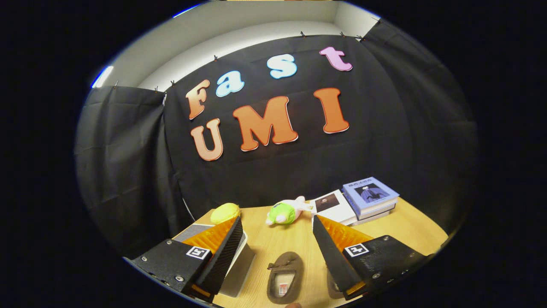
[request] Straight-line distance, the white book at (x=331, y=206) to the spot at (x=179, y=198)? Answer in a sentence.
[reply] Measured in 3D, the distance from the white book at (x=331, y=206) to the spot at (x=179, y=198) is 1.192 m.
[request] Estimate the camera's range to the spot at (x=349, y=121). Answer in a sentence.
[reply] The spot at (x=349, y=121) is at a depth of 0.708 m.
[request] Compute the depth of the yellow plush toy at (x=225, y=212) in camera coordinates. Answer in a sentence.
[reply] Seen from the camera, the yellow plush toy at (x=225, y=212) lies at a depth of 0.594 m.
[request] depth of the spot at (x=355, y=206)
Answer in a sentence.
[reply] Along the camera's viewing axis, the spot at (x=355, y=206) is 0.417 m out.
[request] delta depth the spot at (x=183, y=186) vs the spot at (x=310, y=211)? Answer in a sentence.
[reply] Along the optical axis, the spot at (x=183, y=186) is offset behind the spot at (x=310, y=211) by 0.422 m.
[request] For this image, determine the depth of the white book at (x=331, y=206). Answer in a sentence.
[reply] Measured from the camera, the white book at (x=331, y=206) is 0.503 m away.
